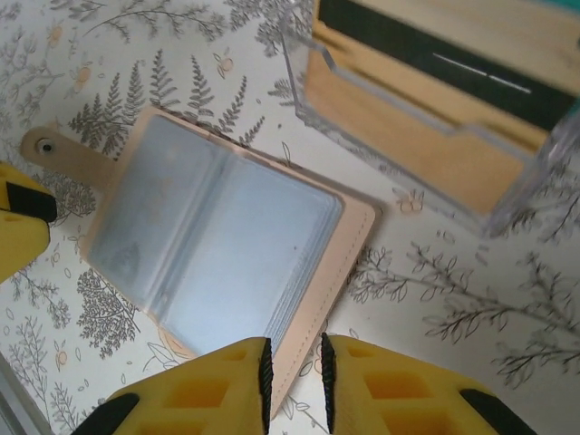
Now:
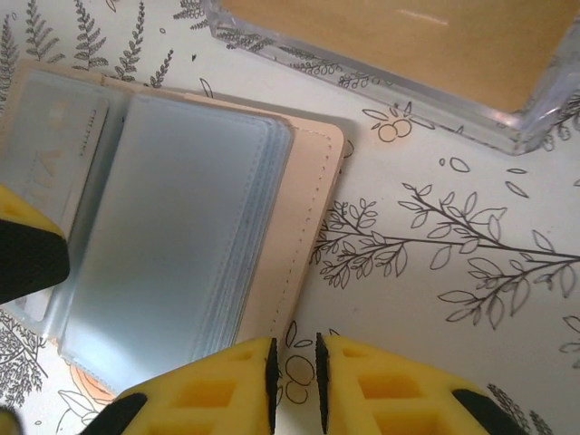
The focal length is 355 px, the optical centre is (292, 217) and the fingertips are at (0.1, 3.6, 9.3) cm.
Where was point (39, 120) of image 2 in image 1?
[157, 152]
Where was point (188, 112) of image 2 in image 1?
[272, 177]
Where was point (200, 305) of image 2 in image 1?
[265, 310]
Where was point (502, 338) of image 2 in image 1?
[457, 350]
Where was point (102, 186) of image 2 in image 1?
[200, 214]
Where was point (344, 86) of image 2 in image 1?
[382, 171]
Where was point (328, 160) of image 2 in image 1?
[363, 227]
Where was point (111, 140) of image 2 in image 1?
[211, 182]
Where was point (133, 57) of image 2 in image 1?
[233, 115]
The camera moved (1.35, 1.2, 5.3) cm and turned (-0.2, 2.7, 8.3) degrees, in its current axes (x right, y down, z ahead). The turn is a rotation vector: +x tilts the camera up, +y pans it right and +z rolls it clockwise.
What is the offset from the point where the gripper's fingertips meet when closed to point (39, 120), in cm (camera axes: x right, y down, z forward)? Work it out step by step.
Same point in image 1: (157, 152)
Lens distortion: small
With the camera's turn undone = (157, 152) rotated by (0.2, -2.7, -8.3) degrees = (129, 171)
Shift in x = 129 - 39 = 90 px
Pixels from centre = 129 - 292 = -163 px
Depth = (focal length · move right - pixels from centre · move ahead) / shift = (355 · 1.35 - (-163) · 5.3) / 90 = (479.25 - (-863.9)) / 90 = 1343.15 / 90 = 14.9 cm
Right of the camera ≈ -10.8 cm
Down from the camera ≈ -4.1 cm
From the fingertips = (right, down, depth) - fingertips = (-10.8, -4.1, 14.9) - (0.1, 3.6, 9.3) = (-10.9, -7.7, 5.6) cm
Would the fingertips close on that exact spot? no
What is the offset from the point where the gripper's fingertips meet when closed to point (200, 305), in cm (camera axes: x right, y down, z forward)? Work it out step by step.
Same point in image 1: (265, 310)
Lens distortion: small
With the camera's turn undone = (265, 310) rotated by (0.2, -2.7, -8.3) degrees = (262, 313)
Shift in x = 262 - 200 = 62 px
Pixels from centre = 262 - 292 = -30 px
Depth = (focal length · move right - pixels from centre · move ahead) / shift = (355 · 1.35 - (-30) · 5.3) / 62 = (479.25 - (-159)) / 62 = 638.25 / 62 = 10.3 cm
Right of the camera = (x - centre x) · depth / focal length = (200 - 292) · 10.3 / 355 = -2.7 cm
Down from the camera = (y - centre y) · depth / focal length = (305 - 217) · 10.3 / 355 = 2.6 cm
From the fingertips = (right, down, depth) - fingertips = (-2.7, 2.6, 10.3) - (0.1, 3.6, 9.3) = (-2.8, -1.0, 1.0) cm
Would the fingertips close on that exact spot? maybe
